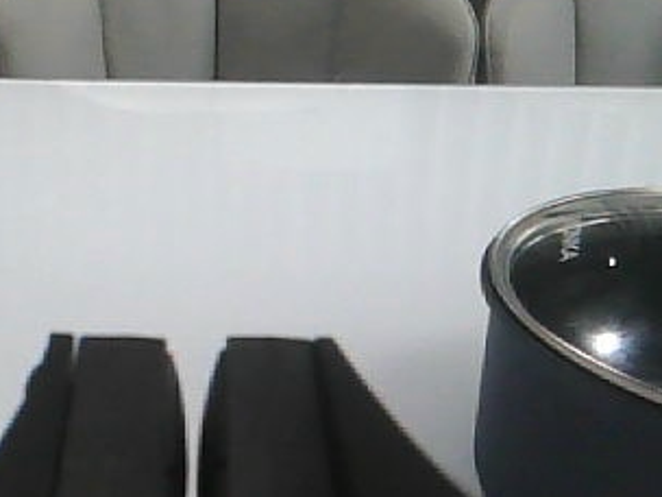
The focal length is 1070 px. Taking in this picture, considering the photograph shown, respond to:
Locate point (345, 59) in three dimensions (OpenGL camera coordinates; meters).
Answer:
(0.015, 0.195, -1.108)

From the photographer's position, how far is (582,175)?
0.73m

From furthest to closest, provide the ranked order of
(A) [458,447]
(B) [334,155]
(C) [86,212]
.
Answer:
(B) [334,155] → (C) [86,212] → (A) [458,447]

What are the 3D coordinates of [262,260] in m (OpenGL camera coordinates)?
(-0.037, -0.007, -0.584)

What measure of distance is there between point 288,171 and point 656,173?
0.24 metres

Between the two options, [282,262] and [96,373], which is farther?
[282,262]

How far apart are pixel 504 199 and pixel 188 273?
8.77 inches

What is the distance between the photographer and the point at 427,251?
2.000 ft

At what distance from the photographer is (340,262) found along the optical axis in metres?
0.59

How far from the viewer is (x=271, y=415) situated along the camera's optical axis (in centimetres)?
10.0

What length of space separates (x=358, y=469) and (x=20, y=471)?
2.8cm

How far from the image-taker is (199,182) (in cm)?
67.7

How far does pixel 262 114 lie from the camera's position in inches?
31.47

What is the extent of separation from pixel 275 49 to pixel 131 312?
65.1 centimetres

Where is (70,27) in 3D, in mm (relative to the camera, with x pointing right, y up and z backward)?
(-257, 219, -1028)

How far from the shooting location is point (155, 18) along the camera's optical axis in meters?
1.09

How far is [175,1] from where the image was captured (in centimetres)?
110.0

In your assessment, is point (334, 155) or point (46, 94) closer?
point (334, 155)

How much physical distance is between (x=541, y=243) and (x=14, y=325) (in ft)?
0.81

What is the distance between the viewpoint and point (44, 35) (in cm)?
100.0

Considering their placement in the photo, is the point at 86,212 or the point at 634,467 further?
the point at 86,212

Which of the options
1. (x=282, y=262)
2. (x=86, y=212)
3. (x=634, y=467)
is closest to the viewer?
(x=634, y=467)

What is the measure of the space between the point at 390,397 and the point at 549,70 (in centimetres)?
72.7
